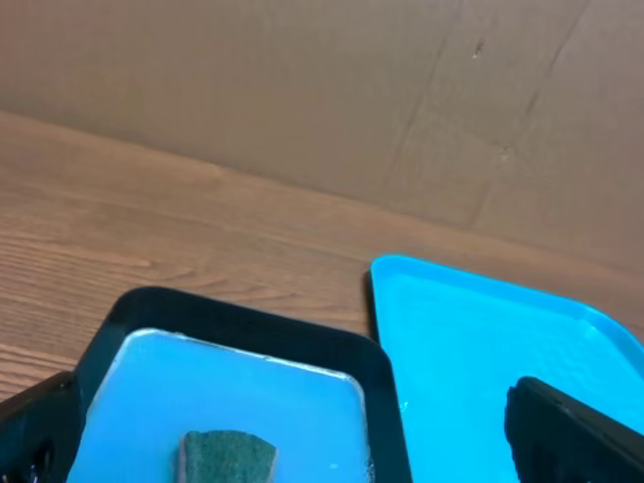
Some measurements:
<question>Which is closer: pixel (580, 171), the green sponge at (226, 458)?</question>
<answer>green sponge at (226, 458)</answer>
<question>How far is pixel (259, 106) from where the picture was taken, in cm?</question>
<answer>57.6</answer>
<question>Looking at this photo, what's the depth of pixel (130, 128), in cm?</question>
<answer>58.3</answer>
